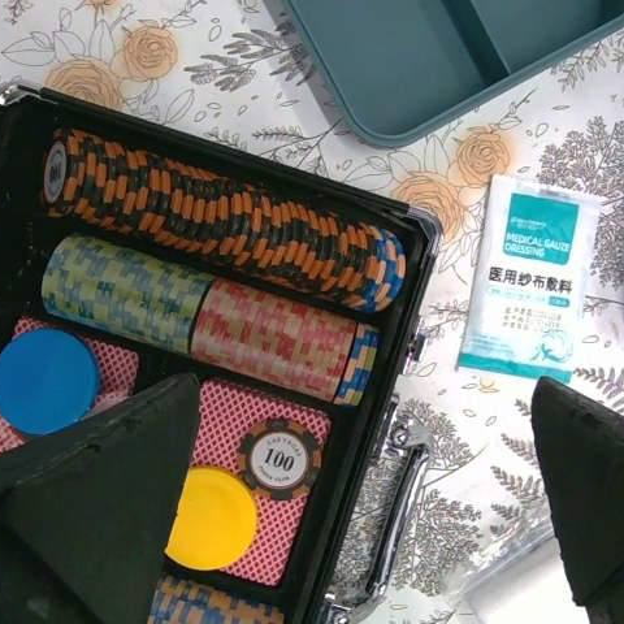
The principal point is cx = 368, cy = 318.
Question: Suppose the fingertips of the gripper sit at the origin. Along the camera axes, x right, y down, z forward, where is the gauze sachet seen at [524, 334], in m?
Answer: (0.083, -0.010, 0.139)

